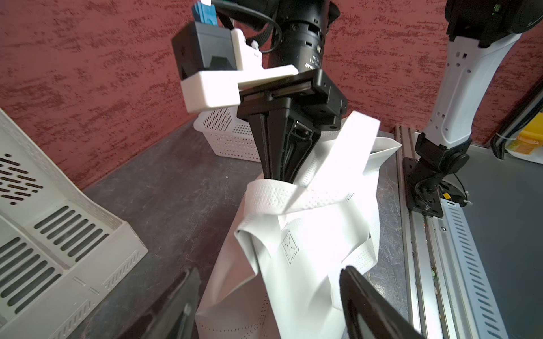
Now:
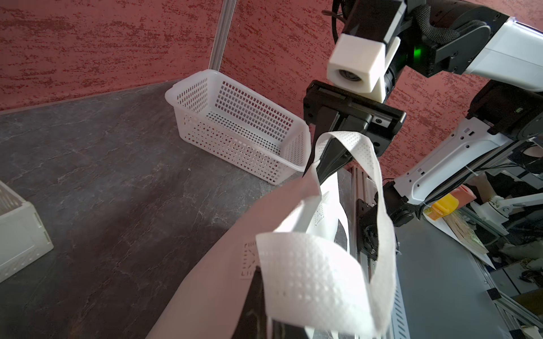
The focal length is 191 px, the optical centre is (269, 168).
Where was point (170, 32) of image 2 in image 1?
hidden
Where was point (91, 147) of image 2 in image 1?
[157, 180]
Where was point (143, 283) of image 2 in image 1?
[206, 266]
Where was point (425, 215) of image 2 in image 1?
[511, 152]
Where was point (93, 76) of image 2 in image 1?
[149, 131]
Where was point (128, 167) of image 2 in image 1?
[183, 188]
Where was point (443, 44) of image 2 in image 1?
moved
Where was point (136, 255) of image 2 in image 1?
[198, 248]
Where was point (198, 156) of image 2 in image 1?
[232, 164]
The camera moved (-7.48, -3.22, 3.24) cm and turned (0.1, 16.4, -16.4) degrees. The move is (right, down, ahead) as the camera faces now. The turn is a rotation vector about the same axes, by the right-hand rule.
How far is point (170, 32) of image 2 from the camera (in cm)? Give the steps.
Match in image 1: hidden, so can't triangulate
Depth ≈ 56.8 cm
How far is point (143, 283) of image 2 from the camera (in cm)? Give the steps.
Match in image 1: (206, 266)
Lens distortion: small, but non-square pixels can throw off triangulation
Depth ≈ 25.9 cm
